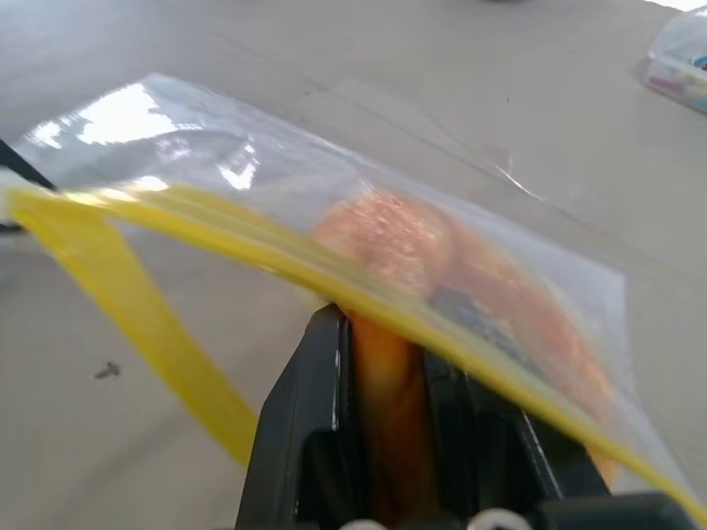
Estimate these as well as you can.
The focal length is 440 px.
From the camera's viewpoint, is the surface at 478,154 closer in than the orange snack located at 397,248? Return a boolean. False
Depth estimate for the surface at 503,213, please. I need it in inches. Approx. 9in
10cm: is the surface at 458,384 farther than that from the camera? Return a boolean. False
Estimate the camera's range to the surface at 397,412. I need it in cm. Approx. 7cm
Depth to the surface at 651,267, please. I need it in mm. Approx. 203mm
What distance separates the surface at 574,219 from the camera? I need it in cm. Approx. 22cm
